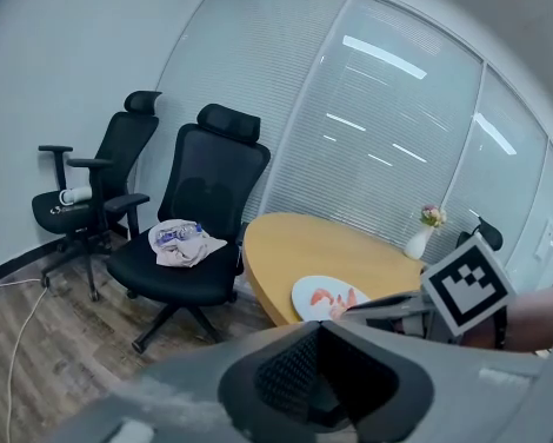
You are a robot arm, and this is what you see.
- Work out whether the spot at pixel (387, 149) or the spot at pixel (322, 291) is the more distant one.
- the spot at pixel (387, 149)
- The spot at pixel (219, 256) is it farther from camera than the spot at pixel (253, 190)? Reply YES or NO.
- NO
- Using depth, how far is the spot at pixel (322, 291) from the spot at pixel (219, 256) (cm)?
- 64.9 cm
